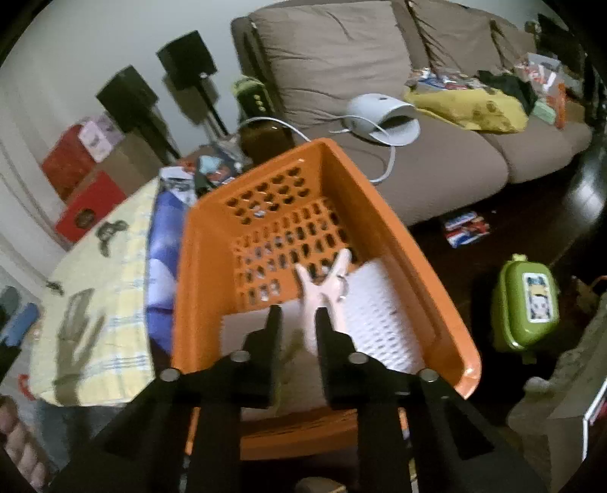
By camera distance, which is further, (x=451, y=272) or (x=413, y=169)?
(x=451, y=272)

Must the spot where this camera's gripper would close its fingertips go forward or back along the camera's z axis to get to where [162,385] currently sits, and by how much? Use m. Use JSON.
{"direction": "back", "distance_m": 0.070}

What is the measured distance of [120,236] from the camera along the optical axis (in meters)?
0.295

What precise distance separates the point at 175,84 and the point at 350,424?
1.069 m

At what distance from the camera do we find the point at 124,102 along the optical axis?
1.664 feet

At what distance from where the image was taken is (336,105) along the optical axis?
61.2 centimetres

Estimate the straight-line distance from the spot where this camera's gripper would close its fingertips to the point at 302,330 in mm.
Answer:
94

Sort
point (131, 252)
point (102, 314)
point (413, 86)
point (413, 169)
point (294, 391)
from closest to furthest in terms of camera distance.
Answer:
point (294, 391), point (102, 314), point (131, 252), point (413, 169), point (413, 86)

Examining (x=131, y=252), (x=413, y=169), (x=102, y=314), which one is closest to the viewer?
(x=102, y=314)

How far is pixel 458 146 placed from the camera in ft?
1.470

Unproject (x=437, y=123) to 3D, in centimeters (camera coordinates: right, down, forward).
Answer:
(40.2, -37.1, 50.9)

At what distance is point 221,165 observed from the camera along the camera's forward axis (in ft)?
2.080

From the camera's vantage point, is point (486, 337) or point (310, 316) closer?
point (310, 316)

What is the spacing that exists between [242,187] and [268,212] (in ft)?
0.190

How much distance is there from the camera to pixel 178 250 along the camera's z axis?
297 millimetres

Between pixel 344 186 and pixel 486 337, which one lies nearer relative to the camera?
pixel 344 186

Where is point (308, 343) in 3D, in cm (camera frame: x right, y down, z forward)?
(0.9, 8.4, 20.2)

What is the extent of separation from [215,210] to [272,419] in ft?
0.953

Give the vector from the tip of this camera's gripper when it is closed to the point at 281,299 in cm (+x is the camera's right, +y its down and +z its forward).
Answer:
(-2.1, 1.9, 14.0)

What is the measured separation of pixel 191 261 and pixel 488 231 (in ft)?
3.162

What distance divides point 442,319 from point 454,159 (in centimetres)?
49.6

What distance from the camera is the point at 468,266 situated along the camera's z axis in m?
0.645

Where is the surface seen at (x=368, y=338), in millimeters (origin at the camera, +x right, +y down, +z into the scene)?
(61, 76, 188)

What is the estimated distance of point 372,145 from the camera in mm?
514

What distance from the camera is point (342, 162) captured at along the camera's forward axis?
247 mm

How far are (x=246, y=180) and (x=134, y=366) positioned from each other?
0.895 feet

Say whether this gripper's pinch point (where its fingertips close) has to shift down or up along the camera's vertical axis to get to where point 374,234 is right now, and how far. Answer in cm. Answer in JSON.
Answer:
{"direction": "up", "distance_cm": 5.3}
